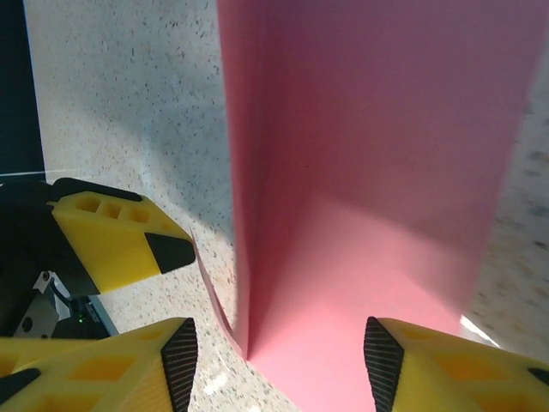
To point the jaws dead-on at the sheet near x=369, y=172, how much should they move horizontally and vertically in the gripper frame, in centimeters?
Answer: right 3.0 cm, then up 3.4 cm
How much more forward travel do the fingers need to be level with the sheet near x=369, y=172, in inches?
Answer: about 1.5 in
